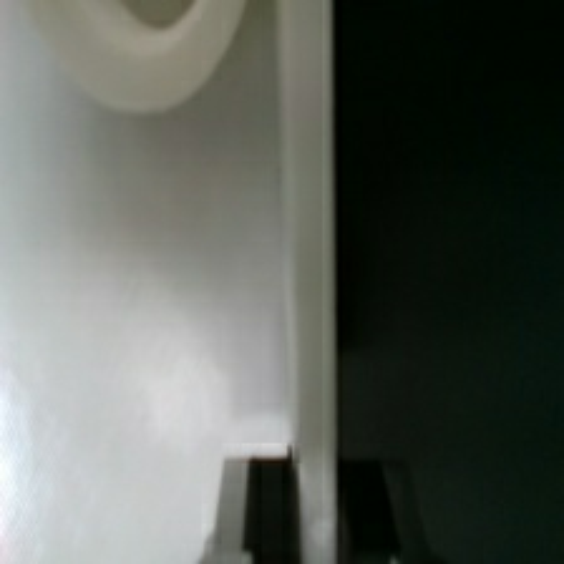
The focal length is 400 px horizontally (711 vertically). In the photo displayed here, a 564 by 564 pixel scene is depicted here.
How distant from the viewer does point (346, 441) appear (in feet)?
0.370

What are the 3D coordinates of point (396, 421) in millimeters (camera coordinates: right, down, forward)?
(31, 23, 112)

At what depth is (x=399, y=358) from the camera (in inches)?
4.27

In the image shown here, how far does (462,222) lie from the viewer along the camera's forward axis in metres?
0.102

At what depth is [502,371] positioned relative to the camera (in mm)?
112

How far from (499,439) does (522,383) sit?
11 millimetres

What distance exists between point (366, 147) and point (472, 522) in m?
0.074

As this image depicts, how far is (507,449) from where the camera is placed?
0.384ft

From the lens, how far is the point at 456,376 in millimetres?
111

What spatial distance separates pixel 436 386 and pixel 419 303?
0.62 inches

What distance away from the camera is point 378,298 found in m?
0.105

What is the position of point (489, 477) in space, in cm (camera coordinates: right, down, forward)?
(6.1, 3.3, 11.9)

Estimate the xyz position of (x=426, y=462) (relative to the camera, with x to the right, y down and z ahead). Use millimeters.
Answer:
(41, 30, 116)

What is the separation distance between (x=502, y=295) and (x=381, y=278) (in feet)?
0.109

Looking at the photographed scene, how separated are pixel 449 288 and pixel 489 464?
3.6cm

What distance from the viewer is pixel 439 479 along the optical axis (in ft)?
0.385

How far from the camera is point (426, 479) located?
117mm
